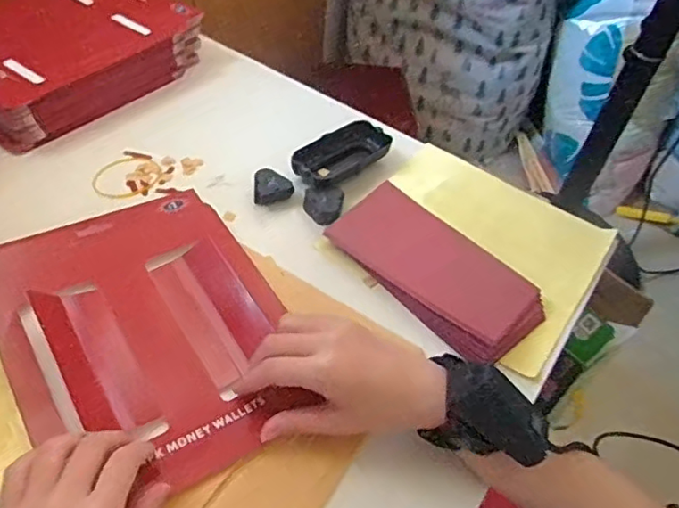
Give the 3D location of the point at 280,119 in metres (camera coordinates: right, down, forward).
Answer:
(-0.065, -0.147, 0.634)

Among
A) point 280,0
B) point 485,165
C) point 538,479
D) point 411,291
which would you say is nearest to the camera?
point 538,479

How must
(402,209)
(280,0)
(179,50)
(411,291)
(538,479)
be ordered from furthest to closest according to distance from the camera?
(280,0) > (179,50) > (402,209) > (411,291) > (538,479)

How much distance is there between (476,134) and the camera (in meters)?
1.453

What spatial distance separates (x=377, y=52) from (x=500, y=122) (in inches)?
13.65

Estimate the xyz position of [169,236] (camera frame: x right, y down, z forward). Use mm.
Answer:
(-145, -15, 492)

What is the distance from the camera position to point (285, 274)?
496mm

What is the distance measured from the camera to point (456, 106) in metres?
1.417

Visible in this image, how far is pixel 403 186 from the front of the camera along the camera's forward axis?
59.2 centimetres

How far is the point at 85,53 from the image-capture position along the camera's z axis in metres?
0.613

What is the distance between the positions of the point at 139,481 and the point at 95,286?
16.6 cm

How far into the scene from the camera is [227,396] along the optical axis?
40.7 centimetres

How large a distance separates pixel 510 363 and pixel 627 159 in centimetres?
110.8

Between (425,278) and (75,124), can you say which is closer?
(425,278)

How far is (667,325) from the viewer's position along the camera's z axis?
117.9 cm

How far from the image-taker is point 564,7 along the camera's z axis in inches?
49.68

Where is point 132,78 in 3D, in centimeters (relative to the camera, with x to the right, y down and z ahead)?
(-22.8, -19.3, 63.8)

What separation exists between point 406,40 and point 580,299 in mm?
1032

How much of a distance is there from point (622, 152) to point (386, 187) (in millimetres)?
1034

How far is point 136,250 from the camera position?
483 mm

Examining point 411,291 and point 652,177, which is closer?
point 411,291

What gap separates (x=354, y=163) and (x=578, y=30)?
94.4 centimetres

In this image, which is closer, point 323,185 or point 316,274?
point 316,274
